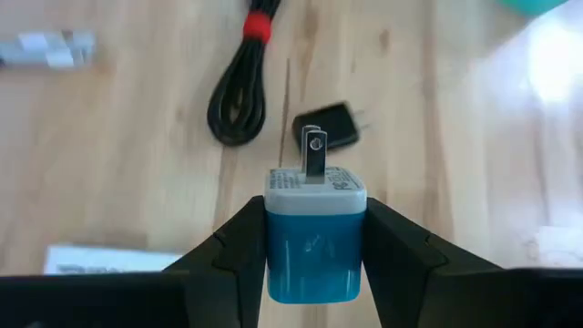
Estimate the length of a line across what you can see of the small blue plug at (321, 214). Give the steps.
Physical size ~ 2.9 cm
Opposite edges: (267, 214), (364, 214)
Size in the image = 364 - 267 = 97 px
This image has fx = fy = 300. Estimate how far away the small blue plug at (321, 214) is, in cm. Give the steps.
Depth = focal length * physical size / size in the image = 300 * 2.9 / 97 = 9.0 cm
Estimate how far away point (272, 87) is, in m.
0.23
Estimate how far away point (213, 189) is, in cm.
21.4
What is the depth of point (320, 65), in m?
0.24
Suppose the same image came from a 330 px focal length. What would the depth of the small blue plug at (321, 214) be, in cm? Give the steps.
Depth = focal length * physical size / size in the image = 330 * 2.9 / 97 = 9.9 cm
